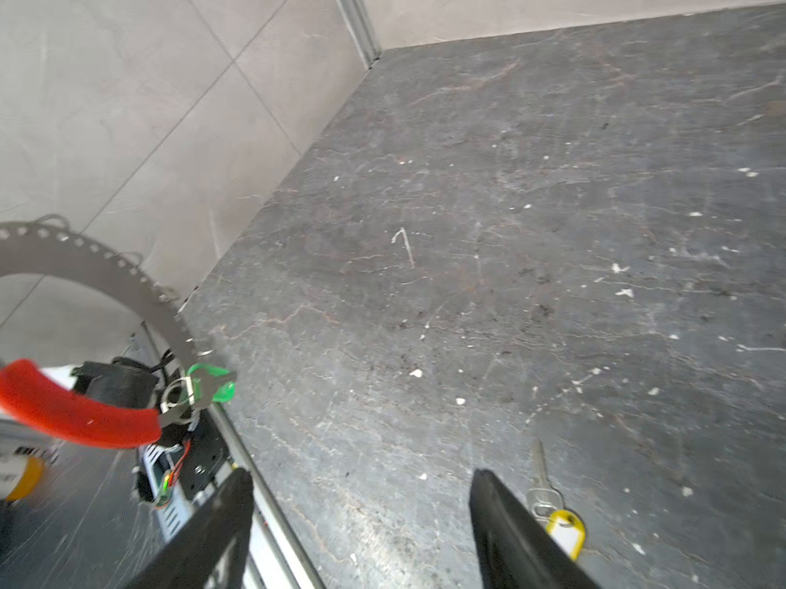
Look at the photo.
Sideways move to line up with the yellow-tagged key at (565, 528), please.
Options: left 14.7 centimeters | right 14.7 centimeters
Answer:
right 14.7 centimeters
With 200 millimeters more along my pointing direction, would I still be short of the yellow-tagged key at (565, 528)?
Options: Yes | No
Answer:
No
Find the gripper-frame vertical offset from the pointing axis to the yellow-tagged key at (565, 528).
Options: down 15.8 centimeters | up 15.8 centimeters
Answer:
down 15.8 centimeters
